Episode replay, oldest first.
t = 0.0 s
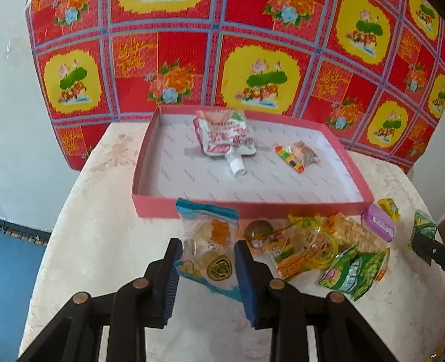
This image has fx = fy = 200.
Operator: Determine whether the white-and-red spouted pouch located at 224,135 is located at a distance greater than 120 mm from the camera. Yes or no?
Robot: yes
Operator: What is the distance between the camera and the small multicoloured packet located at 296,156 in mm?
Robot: 268
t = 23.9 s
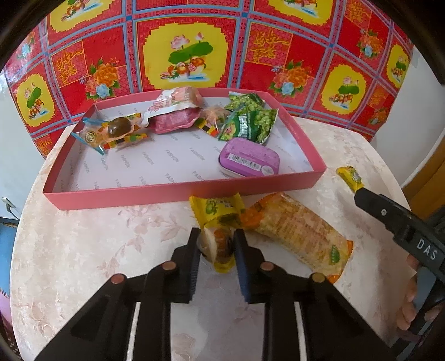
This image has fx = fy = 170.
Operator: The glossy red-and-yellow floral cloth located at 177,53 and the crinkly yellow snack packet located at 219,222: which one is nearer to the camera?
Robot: crinkly yellow snack packet
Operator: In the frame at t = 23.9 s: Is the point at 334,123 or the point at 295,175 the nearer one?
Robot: point at 295,175
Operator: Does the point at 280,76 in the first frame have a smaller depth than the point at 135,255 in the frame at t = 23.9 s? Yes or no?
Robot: no
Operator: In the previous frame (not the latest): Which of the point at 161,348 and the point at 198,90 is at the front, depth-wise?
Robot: point at 161,348
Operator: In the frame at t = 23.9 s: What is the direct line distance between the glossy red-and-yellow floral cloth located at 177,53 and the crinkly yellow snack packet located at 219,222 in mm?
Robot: 225
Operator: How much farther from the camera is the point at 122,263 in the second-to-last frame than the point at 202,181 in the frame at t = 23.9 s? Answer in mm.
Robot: 22
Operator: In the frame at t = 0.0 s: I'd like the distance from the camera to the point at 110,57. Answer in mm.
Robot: 218
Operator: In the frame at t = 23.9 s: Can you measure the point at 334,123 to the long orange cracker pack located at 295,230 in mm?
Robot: 324
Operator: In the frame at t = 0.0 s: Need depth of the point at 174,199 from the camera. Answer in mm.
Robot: 169
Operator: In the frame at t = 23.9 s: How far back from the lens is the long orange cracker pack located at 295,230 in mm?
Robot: 118
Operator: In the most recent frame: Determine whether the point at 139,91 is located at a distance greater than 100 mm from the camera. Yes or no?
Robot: yes
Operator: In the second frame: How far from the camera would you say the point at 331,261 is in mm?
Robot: 100
